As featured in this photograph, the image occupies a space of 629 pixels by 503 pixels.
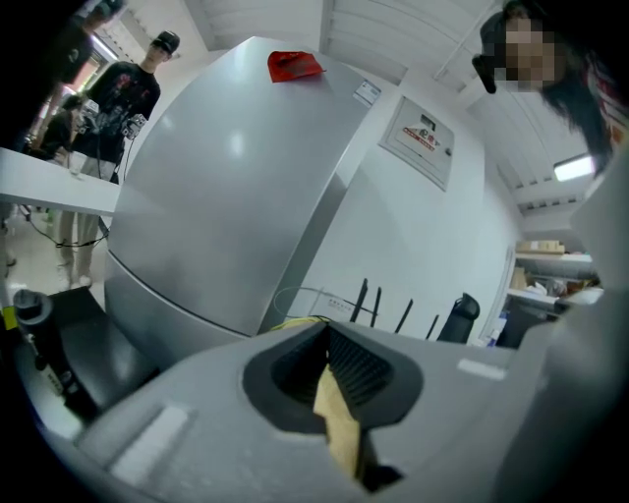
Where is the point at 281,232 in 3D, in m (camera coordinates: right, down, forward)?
(-0.075, -0.035, 0.299)

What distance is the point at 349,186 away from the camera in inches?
24.49

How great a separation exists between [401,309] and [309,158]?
750 mm

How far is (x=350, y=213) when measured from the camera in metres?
0.623

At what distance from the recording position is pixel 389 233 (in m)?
0.633

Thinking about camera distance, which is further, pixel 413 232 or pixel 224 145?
pixel 413 232

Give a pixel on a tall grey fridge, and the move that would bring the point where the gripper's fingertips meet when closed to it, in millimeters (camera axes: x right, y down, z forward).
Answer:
(225, 195), offset (-195, -162, 153)

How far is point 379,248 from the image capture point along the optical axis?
2.077 feet

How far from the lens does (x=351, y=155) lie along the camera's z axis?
0.626 meters

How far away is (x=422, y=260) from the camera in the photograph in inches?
25.42

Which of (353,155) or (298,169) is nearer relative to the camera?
(298,169)

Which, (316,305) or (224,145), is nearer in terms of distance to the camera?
(224,145)

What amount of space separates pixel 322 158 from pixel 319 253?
0.390 meters

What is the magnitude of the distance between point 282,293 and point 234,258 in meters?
0.399

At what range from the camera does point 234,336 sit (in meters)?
0.288

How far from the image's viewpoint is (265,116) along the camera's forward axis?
25.6cm

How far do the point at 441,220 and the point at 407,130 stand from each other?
1.776 feet

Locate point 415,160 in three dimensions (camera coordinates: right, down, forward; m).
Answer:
(0.511, -0.468, 0.627)
